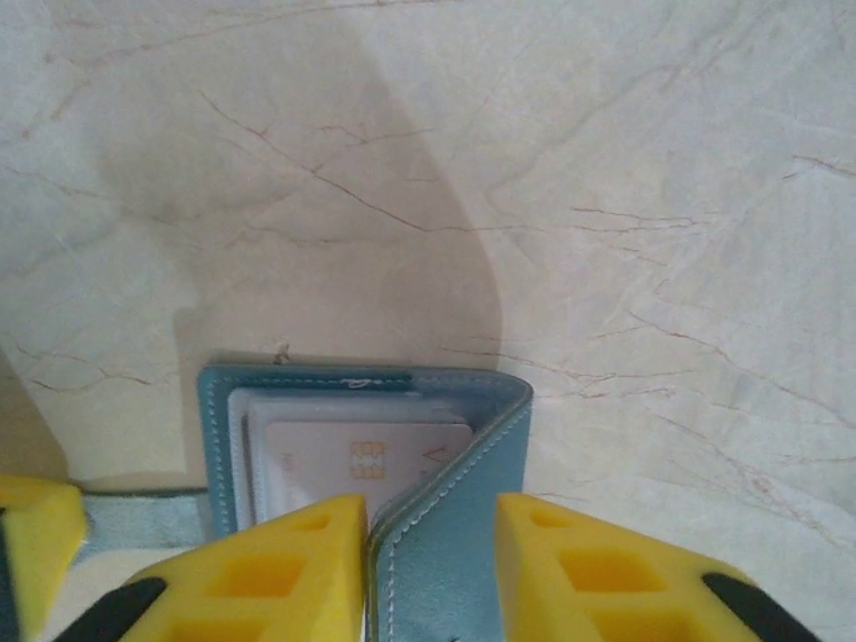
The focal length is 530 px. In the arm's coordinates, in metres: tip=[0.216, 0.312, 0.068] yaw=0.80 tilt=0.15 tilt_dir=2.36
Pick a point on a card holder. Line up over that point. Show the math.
Card holder: pixel (221, 430)
Going straight down, the gripper lands at: (430, 510)
Gap right in the image: about -0.057 m
Gap up in the image: about -0.010 m (as if seen from straight overhead; perspective puts the point's pixel above the landing spot)
Image right, in the arm's axes = (cos(yaw), sin(yaw)) = (cos(0.80), sin(0.80)) = (0.697, 0.717)
Image up, in the arm's axes = (-sin(yaw), cos(yaw)) = (-0.717, 0.697)
Move = gap right * image right + gap up * image up = -0.057 * (0.697, 0.717) + (-0.010) * (-0.717, 0.697) = (-0.033, -0.048) m
Target = tip + move = (0.216, 0.312) + (-0.033, -0.048) = (0.183, 0.264) m
Distance to move = sqrt((-0.033)^2 + (-0.048)^2) = 0.058 m
Lined up before the move (within 0.02 m)? 0.058 >= 0.02, so no
